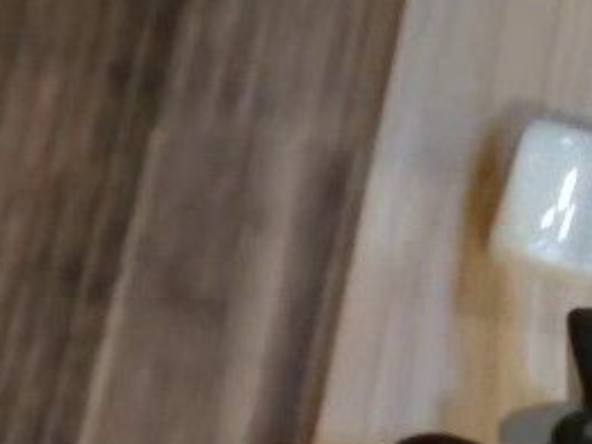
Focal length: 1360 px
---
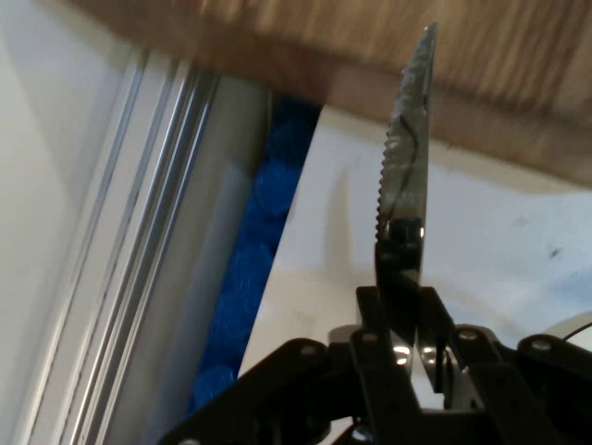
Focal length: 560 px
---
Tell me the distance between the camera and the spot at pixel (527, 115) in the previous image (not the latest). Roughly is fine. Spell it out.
sixteen inches
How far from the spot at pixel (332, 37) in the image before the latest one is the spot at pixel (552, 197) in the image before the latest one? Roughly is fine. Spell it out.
four inches
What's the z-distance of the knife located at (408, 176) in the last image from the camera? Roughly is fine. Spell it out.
six inches
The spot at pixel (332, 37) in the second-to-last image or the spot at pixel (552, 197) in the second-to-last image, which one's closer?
the spot at pixel (332, 37) in the second-to-last image
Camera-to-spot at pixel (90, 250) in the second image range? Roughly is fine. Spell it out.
nineteen inches
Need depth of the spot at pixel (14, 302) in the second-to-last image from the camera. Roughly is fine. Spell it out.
thirteen inches
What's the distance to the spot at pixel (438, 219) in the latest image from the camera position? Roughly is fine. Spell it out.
sixteen inches
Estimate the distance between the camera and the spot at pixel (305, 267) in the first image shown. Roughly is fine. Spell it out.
twelve inches
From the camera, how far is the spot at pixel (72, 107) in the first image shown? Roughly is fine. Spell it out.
thirteen inches
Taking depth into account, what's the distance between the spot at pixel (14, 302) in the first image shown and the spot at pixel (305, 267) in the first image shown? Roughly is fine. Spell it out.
three inches
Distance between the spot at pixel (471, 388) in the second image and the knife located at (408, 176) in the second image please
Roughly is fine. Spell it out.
three inches
